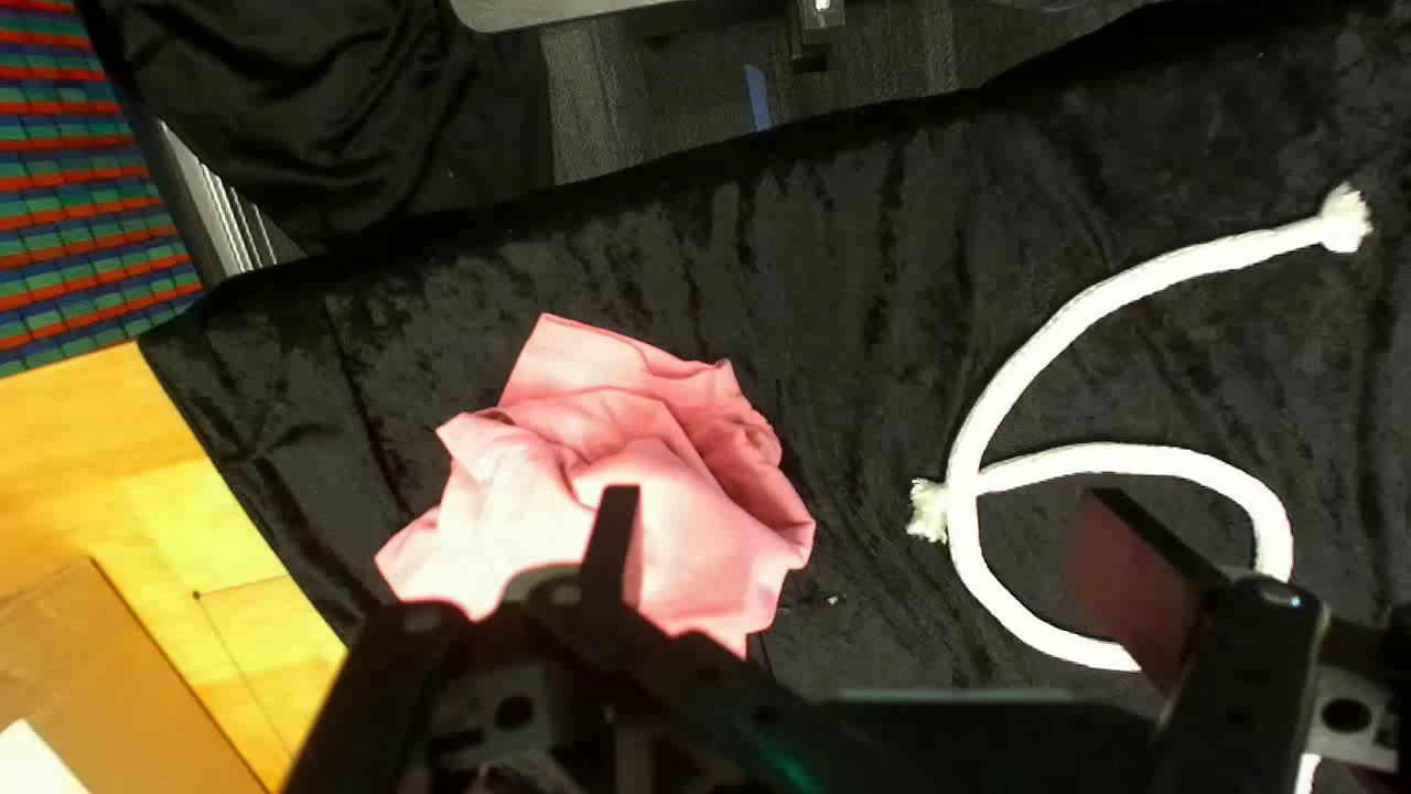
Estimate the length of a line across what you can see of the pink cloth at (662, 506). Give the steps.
Real size ≈ 16.4 cm
Opposite edges: (449, 450), (810, 545)
Size in pixels = sqrt((810 - 449)^2 + (545 - 450)^2) = 373 px
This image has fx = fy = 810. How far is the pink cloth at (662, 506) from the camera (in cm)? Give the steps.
Depth = focal length * real size / size in pixels = 810 * 16.4 / 373 = 35.6 cm
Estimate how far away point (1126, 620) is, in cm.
14.1
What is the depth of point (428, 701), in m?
0.093
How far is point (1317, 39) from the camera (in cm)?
32.3
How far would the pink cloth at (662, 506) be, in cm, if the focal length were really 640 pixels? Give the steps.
Depth = focal length * real size / size in pixels = 640 * 16.4 / 373 = 28.1 cm
